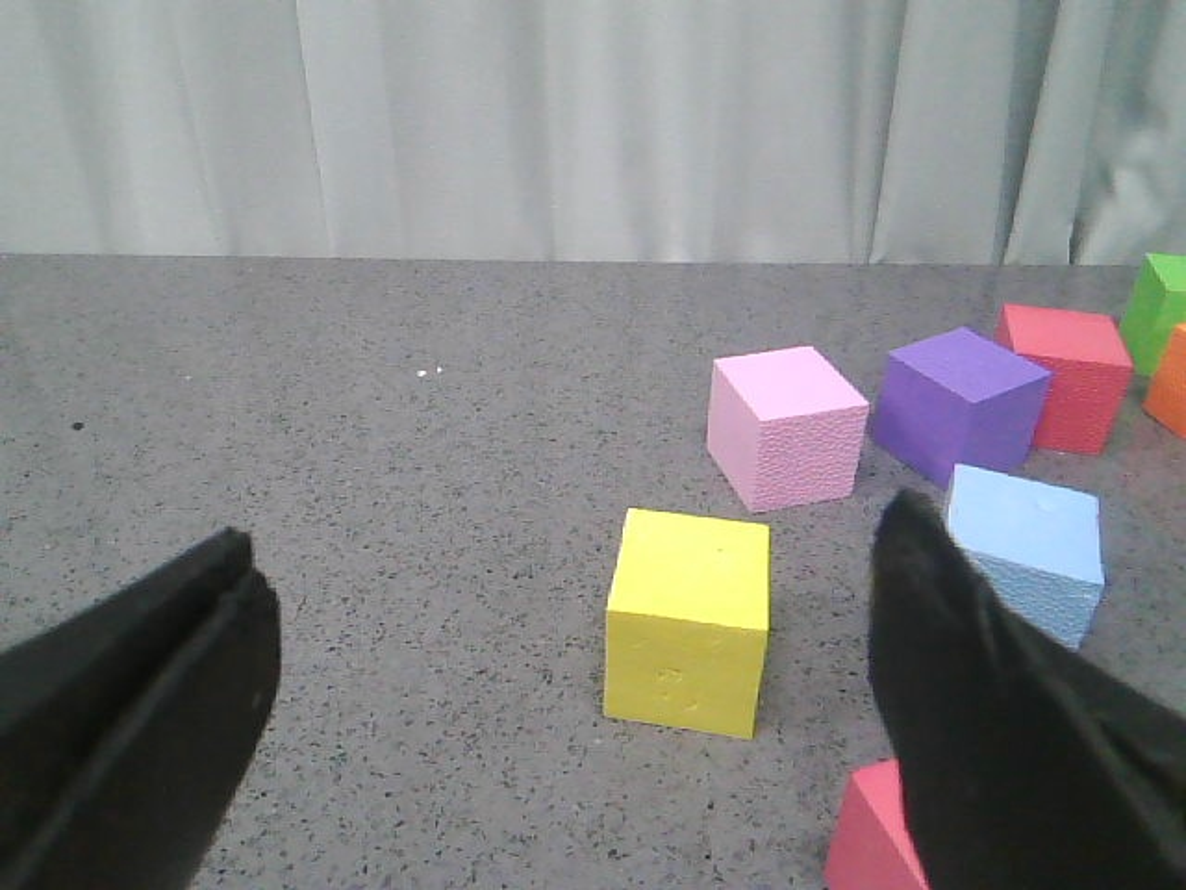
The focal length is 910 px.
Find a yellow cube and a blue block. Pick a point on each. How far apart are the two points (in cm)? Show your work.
Yellow cube: at (690, 594), depth ≈ 34.4 cm
Blue block: at (1031, 533), depth ≈ 38.0 cm
Gap across the image ≈ 14.6 cm
Depth gap = 38.0 - 34.4 = 3.6 cm
Distance = sqrt(gap across the image^2 + depth gap^2) = sqrt(14.6^2 + 3.6^2) = 15.0 cm
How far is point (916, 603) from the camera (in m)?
0.095
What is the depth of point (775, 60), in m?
0.666
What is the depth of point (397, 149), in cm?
69.8
